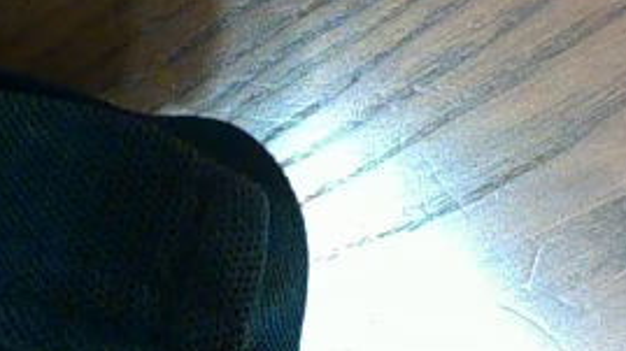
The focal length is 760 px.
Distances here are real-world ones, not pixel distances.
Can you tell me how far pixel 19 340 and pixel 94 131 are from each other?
2.8cm

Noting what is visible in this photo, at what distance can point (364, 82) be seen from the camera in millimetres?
132

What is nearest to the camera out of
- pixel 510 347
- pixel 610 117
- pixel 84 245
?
pixel 84 245

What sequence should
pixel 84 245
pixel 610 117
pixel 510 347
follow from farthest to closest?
pixel 510 347
pixel 610 117
pixel 84 245

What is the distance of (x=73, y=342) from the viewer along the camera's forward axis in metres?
0.088

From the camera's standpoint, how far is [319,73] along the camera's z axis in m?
0.130

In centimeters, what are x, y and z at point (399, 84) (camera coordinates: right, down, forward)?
(1.4, -1.6, 13.4)

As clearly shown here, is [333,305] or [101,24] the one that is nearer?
[101,24]

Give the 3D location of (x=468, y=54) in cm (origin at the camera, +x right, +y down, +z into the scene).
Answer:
(2.6, -2.1, 13.4)

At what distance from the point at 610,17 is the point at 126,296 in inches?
3.77

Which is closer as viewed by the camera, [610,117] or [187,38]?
[187,38]

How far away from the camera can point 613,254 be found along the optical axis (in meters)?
0.161

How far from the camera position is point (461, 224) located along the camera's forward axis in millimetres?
151

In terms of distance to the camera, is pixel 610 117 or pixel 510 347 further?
pixel 510 347

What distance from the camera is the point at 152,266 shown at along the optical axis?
0.087 metres

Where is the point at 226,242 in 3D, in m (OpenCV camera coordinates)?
(-0.010, 0.008, 0.088)

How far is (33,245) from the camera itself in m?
0.090

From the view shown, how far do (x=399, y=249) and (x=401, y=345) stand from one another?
0.024m

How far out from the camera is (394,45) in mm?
130

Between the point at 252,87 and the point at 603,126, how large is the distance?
6.4cm

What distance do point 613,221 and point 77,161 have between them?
10.9 cm

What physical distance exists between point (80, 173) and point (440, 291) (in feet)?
0.290

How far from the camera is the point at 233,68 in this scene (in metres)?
0.126
